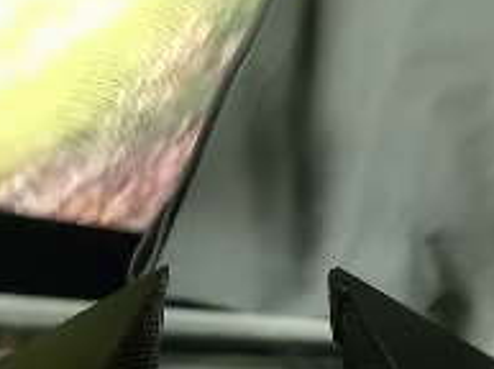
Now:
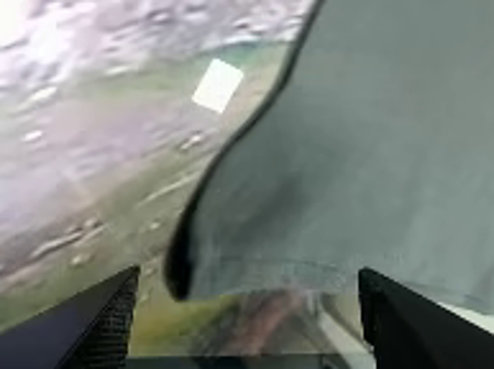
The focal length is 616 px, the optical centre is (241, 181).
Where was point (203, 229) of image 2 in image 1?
moved
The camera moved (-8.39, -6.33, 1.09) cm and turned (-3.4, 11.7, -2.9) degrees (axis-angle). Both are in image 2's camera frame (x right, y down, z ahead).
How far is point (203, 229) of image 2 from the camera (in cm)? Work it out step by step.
Match in image 1: it moved, so can't triangulate
Depth ~ 19.6 cm
